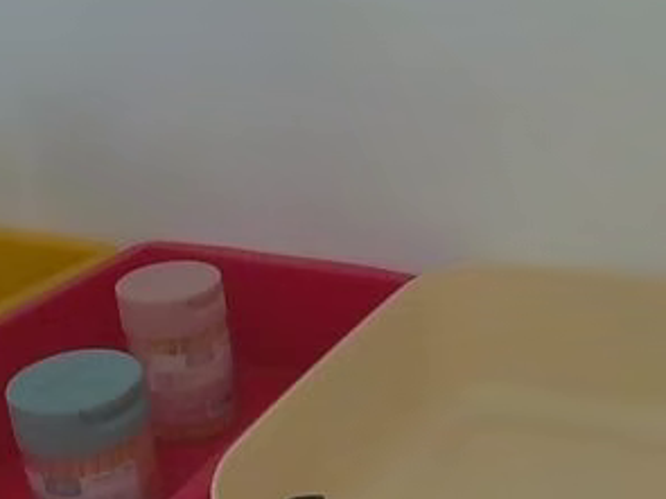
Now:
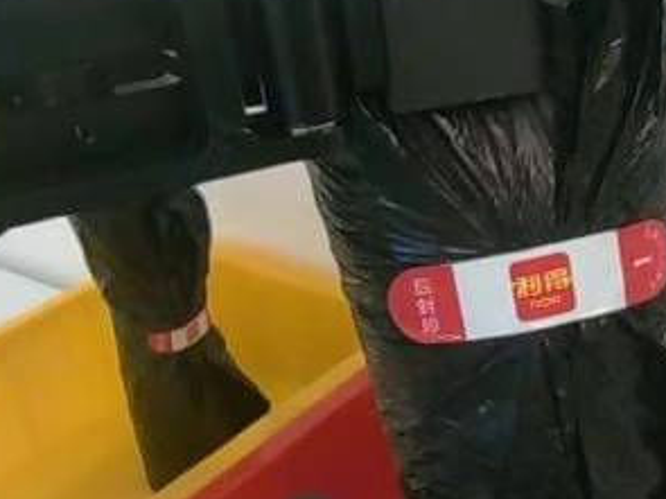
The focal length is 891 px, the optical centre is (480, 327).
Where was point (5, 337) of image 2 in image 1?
out of view
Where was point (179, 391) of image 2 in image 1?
out of view
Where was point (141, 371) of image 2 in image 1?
out of view
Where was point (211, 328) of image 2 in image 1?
out of view
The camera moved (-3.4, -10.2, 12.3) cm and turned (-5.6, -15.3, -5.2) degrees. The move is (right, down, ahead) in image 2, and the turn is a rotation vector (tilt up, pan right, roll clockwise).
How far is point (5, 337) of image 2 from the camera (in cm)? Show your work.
In image 1: out of view, so can't triangulate
Depth ≈ 40.9 cm
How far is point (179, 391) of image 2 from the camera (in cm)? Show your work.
In image 1: out of view, so can't triangulate
Depth ≈ 37.2 cm
